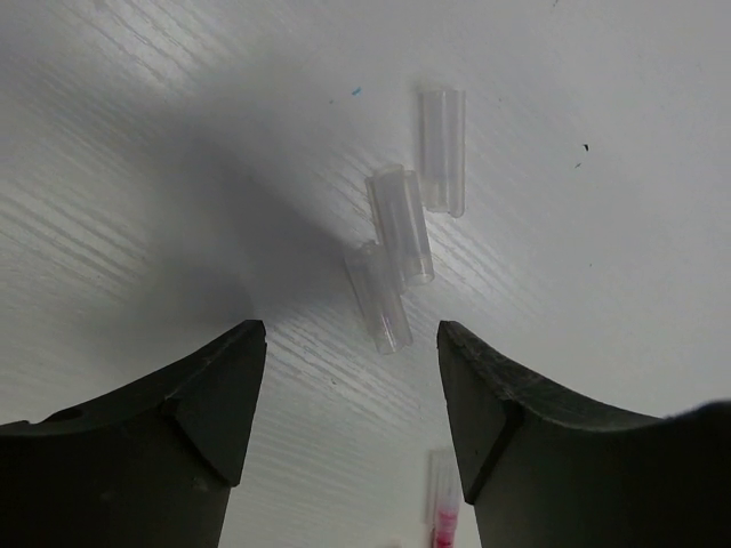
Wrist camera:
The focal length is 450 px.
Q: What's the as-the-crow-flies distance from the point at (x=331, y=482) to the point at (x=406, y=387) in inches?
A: My estimate is 2.0 inches.
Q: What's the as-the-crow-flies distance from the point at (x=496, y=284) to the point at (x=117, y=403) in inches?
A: My estimate is 5.5 inches.
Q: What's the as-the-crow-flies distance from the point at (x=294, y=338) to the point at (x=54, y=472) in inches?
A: My estimate is 4.3 inches.
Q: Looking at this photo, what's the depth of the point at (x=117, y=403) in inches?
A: That's 3.2 inches.
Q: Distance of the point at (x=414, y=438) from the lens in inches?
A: Around 7.6 inches.
